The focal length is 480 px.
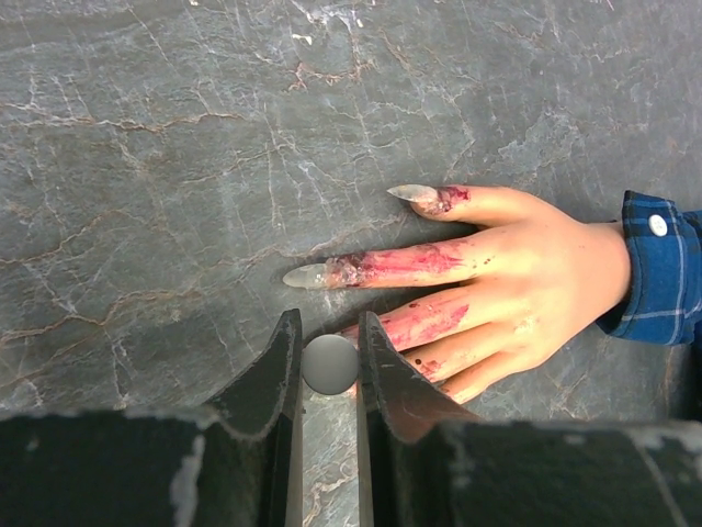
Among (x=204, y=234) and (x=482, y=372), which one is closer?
(x=204, y=234)

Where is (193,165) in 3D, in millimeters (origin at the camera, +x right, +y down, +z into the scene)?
(-53, -33, 158)

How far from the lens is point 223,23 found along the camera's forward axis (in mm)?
169

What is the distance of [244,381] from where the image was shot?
0.301 feet

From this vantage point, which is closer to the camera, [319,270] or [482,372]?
[319,270]

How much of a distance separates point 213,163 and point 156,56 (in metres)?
0.038

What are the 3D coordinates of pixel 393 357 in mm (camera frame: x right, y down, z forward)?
(9, 21, 105)

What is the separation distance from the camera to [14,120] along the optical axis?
0.419ft

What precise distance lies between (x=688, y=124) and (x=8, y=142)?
1.780ft

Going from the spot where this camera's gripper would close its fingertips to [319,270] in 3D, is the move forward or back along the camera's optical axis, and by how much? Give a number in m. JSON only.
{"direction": "forward", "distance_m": 0.022}

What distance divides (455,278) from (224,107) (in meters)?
0.110

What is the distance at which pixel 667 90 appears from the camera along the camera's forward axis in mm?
430

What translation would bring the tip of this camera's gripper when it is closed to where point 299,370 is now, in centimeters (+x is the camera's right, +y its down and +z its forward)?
(-0.6, 0.4, -4.7)

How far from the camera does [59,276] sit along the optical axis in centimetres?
13.1

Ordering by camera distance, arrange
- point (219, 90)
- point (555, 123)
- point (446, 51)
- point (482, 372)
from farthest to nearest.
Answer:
point (555, 123) > point (446, 51) > point (482, 372) > point (219, 90)

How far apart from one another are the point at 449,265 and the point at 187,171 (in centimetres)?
10.4

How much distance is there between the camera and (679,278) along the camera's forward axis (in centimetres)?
26.8

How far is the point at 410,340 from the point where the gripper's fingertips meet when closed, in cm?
4.3

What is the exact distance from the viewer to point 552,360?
280mm

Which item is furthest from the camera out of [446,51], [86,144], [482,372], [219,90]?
[446,51]

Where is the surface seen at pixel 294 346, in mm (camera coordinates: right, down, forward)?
(-14, 20, 113)

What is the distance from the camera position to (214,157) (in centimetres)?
16.2

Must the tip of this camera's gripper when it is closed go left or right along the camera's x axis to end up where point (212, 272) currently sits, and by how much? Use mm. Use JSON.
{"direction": "left", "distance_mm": 42}

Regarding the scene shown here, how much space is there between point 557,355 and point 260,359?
0.761ft

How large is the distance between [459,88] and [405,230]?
0.088m

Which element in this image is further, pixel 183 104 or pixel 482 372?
pixel 482 372

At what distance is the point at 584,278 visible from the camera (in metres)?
0.228
